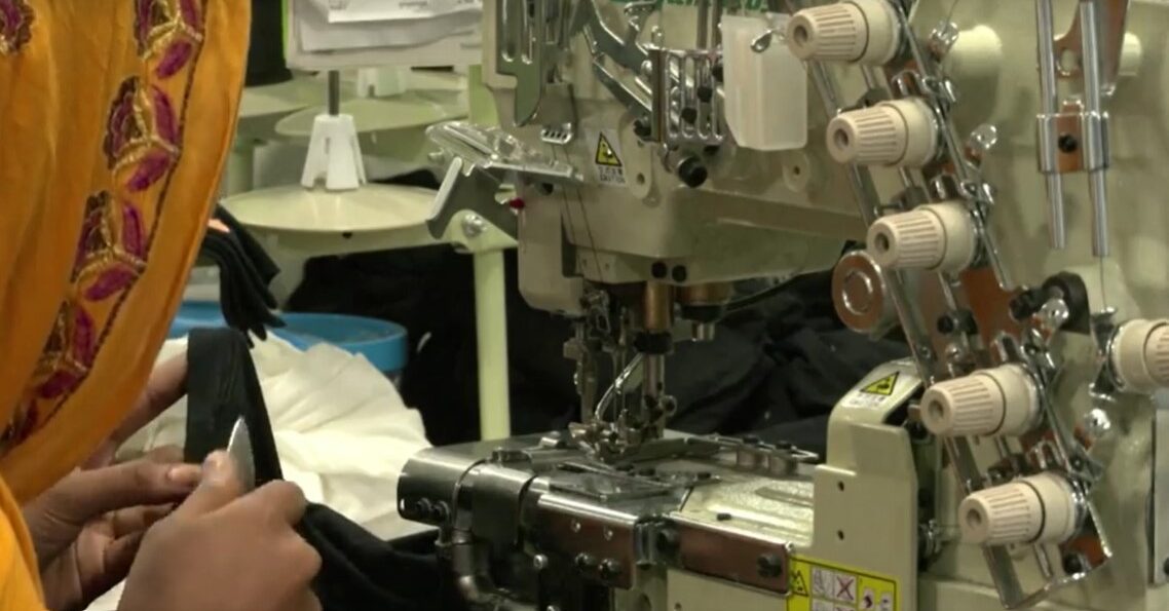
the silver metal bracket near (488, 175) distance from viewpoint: 244.2 cm
